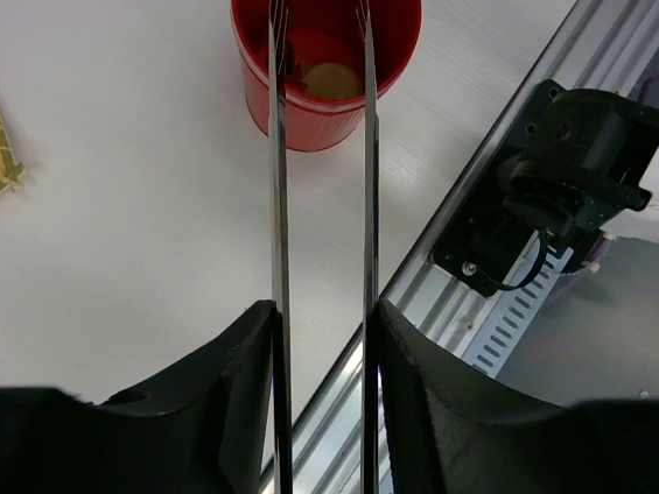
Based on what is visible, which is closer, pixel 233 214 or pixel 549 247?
pixel 233 214

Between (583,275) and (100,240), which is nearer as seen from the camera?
(100,240)

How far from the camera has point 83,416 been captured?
4.0 cm

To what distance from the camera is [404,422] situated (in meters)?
0.095

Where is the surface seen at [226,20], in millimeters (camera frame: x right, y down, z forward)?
(-88, -194, 387)

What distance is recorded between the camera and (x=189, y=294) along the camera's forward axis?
39.0 cm

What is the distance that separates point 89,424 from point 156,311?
1.216ft

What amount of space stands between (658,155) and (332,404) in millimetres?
307

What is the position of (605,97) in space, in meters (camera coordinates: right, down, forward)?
(0.171, -0.093, 0.285)

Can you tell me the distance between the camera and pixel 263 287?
399mm

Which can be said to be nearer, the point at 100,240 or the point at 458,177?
the point at 100,240

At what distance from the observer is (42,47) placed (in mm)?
368

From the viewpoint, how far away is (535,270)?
404 mm

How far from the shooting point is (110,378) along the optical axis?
1.258ft

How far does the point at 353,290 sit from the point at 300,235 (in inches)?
2.70

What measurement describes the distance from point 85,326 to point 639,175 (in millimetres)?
422

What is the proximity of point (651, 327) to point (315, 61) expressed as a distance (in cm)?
41.1

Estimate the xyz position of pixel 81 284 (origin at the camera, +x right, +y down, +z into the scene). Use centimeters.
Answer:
(-21.0, 3.2, 37.8)

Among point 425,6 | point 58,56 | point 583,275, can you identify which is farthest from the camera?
point 583,275

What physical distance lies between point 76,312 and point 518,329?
1.295 ft

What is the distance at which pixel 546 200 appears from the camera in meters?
0.301

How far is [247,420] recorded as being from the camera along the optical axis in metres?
0.099

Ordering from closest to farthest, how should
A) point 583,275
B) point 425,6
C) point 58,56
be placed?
point 58,56 → point 425,6 → point 583,275
